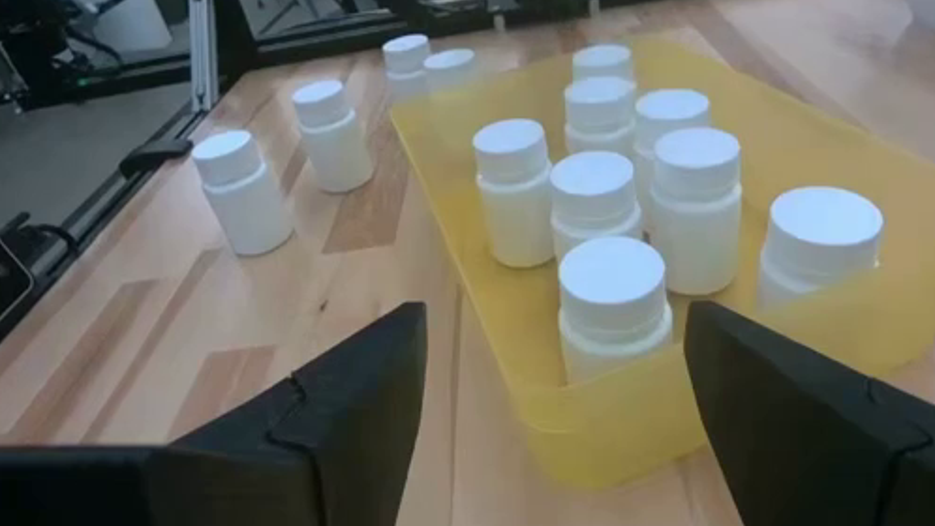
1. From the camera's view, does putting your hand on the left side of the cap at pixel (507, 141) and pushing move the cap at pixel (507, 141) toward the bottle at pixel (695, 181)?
Yes.
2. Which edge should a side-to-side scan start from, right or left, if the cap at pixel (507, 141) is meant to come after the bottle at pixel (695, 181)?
Right.
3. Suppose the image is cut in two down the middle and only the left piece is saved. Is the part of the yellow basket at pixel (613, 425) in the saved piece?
No.
